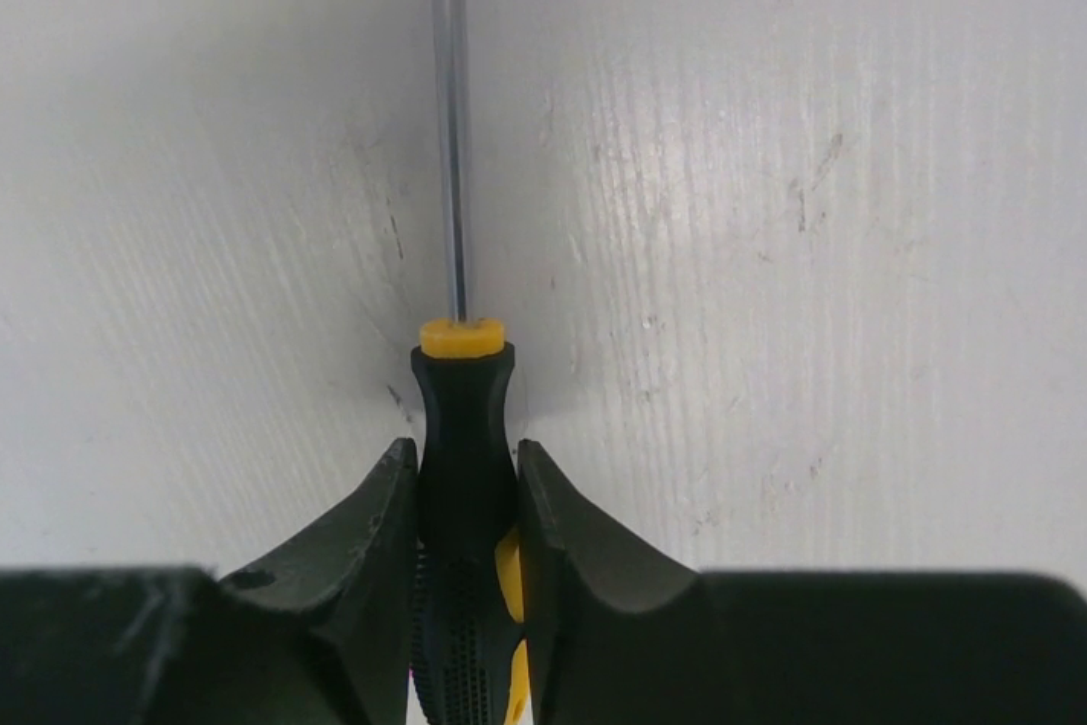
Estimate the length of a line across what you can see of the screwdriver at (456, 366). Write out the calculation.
Real span ≈ 2.0 cm
Opposite edges: (413, 368), (514, 364)
Apparent span = √((514 − 413)² + (368 − 364)²) = 101 px
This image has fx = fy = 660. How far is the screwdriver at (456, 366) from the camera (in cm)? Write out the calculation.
Distance from the camera = focal length × real span / apparent span = 660 × 2.0 / 101 = 13.1 cm
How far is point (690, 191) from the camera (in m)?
0.140
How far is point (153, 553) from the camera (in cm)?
18.6
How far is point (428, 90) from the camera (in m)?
0.134
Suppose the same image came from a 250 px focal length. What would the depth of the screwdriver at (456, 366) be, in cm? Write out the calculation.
Distance from the camera = focal length × real span / apparent span = 250 × 2.0 / 101 = 5.0 cm
